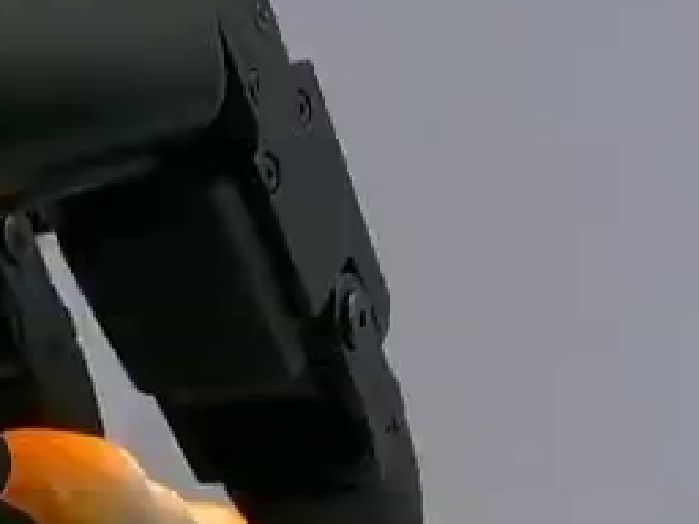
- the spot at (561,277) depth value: 16.0 in.
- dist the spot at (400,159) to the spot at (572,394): 4.3 in.
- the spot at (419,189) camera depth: 16.3 in.
